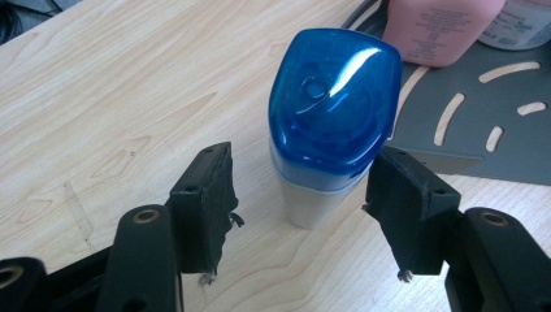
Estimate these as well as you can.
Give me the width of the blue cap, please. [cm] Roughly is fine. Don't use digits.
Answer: Three centimetres.
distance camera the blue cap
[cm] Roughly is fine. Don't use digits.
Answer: Seven centimetres.
